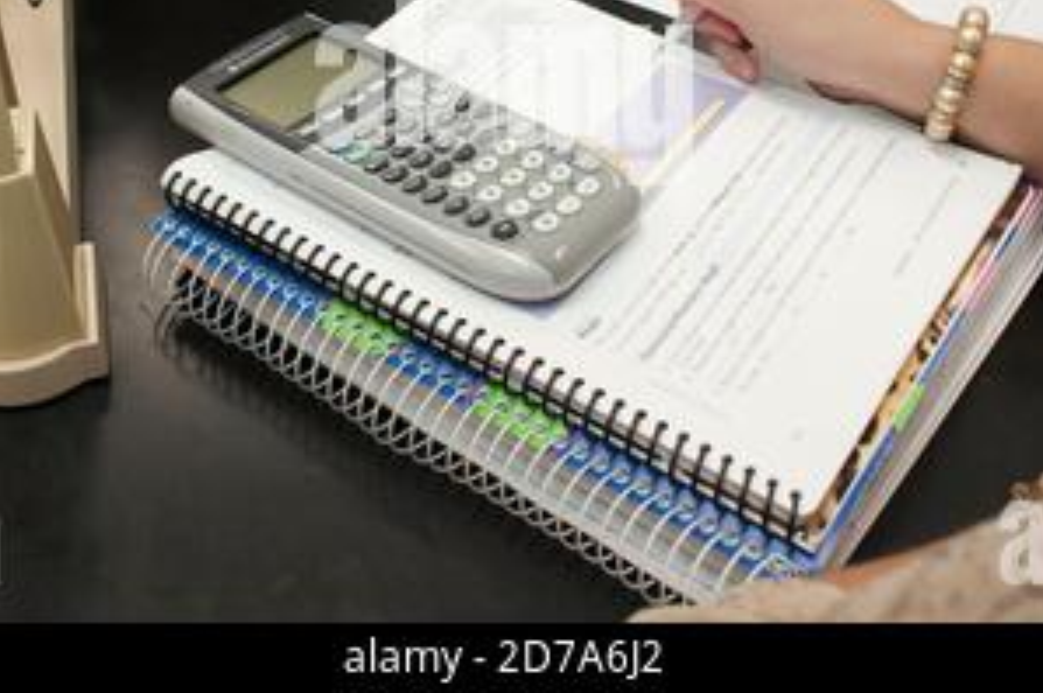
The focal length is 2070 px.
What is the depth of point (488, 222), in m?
0.757
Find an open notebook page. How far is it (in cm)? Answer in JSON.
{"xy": [715, 236], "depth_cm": 77.6}
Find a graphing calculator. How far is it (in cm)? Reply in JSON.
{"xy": [414, 159], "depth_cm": 78.5}
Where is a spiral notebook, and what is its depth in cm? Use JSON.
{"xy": [652, 341], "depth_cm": 73.8}
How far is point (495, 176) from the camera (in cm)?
78.0
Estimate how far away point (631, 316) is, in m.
0.747
